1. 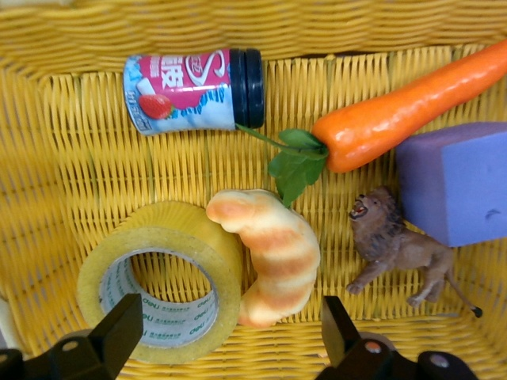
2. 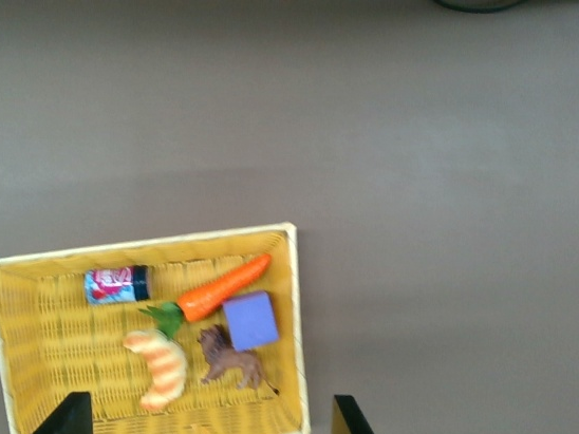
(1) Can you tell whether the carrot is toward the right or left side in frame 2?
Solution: left
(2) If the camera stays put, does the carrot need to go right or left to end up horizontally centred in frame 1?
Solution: left
